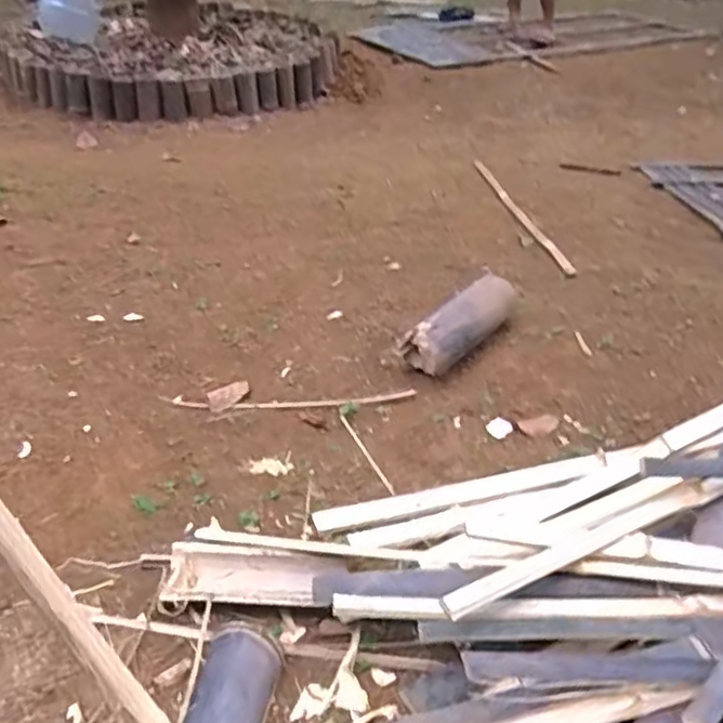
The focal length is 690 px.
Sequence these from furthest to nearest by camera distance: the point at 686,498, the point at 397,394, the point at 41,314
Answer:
the point at 41,314, the point at 397,394, the point at 686,498

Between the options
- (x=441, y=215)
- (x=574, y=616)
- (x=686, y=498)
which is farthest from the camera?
(x=441, y=215)

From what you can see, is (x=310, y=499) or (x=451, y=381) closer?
(x=310, y=499)

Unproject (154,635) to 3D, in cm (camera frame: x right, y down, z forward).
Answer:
(-26.7, 35.3, 88.2)

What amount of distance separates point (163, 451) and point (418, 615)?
0.552 meters

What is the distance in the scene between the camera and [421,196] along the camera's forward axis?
212.3cm

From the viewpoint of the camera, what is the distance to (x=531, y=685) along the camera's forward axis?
0.757m

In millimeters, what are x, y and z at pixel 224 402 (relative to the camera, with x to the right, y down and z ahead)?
(-256, 76, 1282)

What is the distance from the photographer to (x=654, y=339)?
1.529 m

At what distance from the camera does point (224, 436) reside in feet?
3.972

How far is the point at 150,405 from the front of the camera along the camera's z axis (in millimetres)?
1262

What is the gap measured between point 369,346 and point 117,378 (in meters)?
0.508

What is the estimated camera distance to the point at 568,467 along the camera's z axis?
112.9 cm

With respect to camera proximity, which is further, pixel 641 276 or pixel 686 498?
pixel 641 276

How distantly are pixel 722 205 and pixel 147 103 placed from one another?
204.9cm

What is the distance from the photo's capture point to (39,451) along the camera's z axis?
1.164 meters

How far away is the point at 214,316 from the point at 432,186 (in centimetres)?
95.7

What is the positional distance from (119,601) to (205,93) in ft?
7.208

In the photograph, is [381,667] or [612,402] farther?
[612,402]

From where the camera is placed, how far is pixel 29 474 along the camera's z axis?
1117 millimetres

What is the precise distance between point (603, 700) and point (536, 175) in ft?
6.154

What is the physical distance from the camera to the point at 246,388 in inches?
52.17

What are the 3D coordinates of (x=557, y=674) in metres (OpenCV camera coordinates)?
(0.218, 0.348, 0.761)
